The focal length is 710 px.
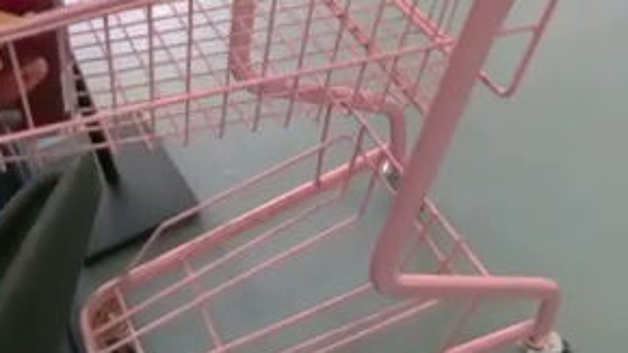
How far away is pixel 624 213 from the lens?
128.4cm

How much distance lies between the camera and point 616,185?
1.328 m

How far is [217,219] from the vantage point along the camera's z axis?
1.239m

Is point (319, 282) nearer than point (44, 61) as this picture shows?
No

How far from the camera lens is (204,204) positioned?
4.053 ft

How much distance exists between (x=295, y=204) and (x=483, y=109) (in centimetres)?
49.3

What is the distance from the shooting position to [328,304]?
1092mm

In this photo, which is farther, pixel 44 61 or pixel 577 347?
pixel 577 347

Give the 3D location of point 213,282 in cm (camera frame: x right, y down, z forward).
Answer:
(-16.0, 16.9, 111.4)

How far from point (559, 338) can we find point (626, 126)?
58.3 centimetres

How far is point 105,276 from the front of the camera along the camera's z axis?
1.158 meters

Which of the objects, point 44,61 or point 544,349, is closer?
point 44,61

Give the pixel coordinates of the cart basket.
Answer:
(349, 22)

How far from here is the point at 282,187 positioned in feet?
4.202

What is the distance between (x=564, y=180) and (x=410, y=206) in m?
0.797

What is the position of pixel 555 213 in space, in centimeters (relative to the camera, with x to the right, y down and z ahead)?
(43.6, 6.8, 128.2)

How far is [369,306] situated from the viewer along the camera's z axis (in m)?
1.104

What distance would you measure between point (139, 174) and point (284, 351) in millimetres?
470
